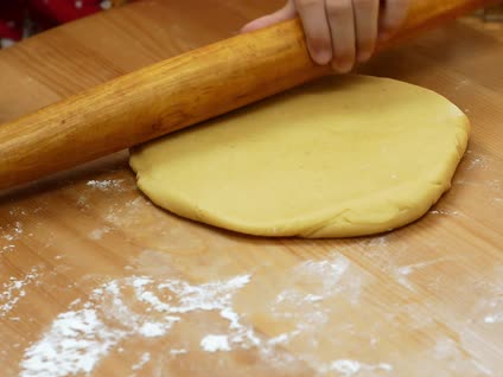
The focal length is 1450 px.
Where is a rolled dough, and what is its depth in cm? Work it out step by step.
Location: (312, 161)
Edge pixels: (139, 183), (466, 140)
Apparent size = √((466 − 139)² + (183 − 140)²) = 330 px
Actual size ≈ 18.5 cm
Distance from the camera = focal length × actual size ÷ apparent size = 1450 × 18.5 ÷ 330 = 81.3 cm
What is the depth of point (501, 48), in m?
0.95
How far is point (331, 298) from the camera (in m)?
0.74
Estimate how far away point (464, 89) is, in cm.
90.8
